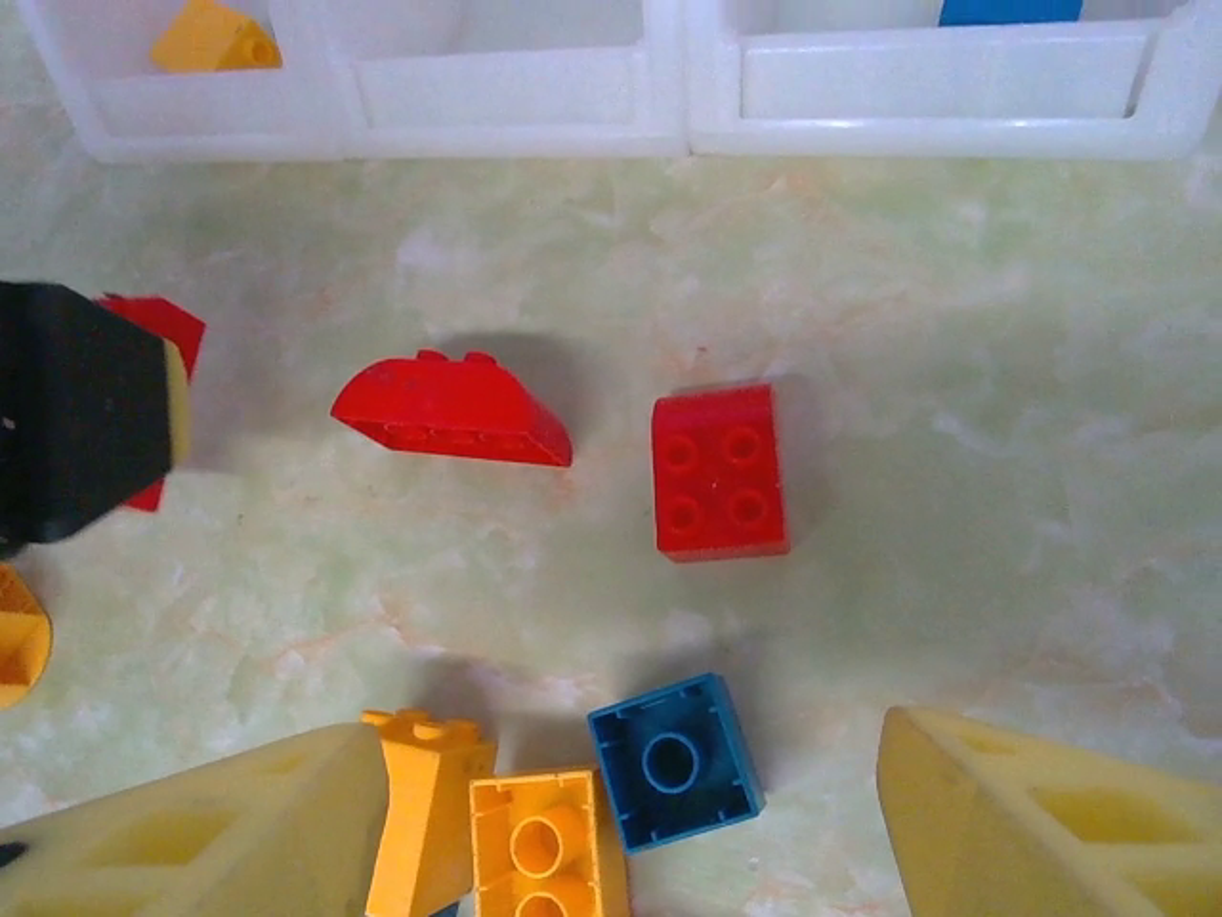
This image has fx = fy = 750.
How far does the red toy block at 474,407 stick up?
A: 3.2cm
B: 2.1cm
A: 3.2cm
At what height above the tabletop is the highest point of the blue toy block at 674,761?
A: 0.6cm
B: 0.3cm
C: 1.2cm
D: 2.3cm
D: 2.3cm
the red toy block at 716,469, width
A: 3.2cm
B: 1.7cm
A: 3.2cm
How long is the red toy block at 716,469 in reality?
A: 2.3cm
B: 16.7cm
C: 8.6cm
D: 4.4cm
D: 4.4cm
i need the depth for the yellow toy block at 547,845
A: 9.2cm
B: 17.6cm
B: 17.6cm
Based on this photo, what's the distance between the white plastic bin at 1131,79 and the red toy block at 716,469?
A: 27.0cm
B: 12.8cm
B: 12.8cm
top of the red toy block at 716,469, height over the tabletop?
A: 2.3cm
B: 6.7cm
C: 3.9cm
A: 2.3cm
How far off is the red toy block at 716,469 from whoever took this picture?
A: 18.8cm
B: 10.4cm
A: 18.8cm
